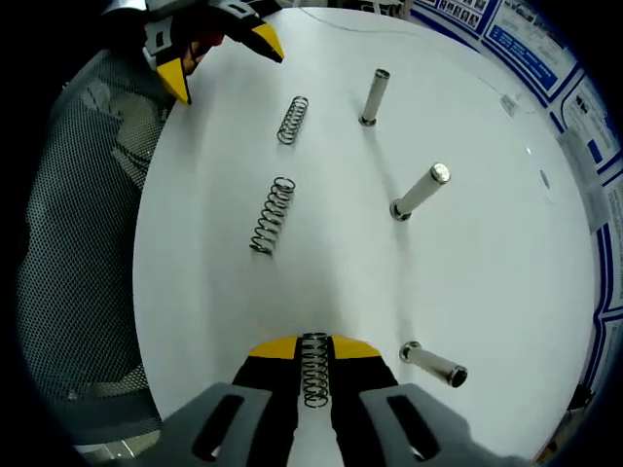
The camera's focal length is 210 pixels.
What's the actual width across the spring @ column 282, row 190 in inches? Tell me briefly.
0.7 inches or so.
